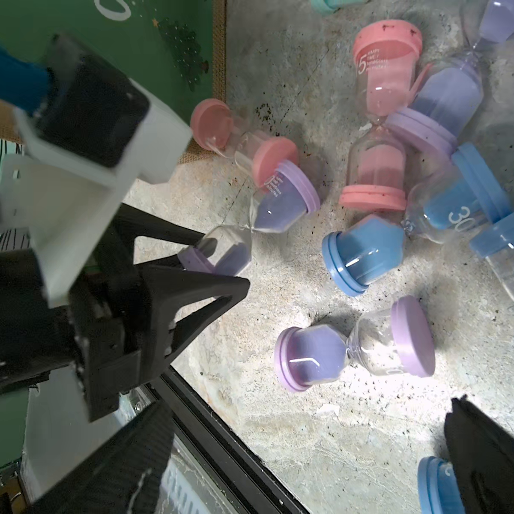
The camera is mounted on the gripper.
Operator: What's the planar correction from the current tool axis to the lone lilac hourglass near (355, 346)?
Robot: You'd move 3.3cm right and 4.3cm down.
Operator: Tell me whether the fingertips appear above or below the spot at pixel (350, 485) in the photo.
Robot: In the photo, the fingertips are above the spot at pixel (350, 485).
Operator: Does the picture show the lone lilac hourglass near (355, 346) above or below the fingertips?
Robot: The lone lilac hourglass near (355, 346) appears above the fingertips in the picture.
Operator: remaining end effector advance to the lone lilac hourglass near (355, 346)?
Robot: 7.7cm.
